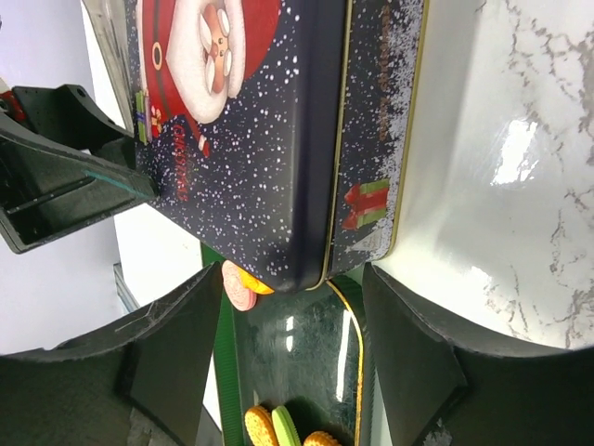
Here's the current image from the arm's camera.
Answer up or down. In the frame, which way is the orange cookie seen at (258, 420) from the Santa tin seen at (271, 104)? down
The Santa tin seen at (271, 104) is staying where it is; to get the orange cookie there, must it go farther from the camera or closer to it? closer
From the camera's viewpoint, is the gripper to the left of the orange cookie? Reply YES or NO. NO
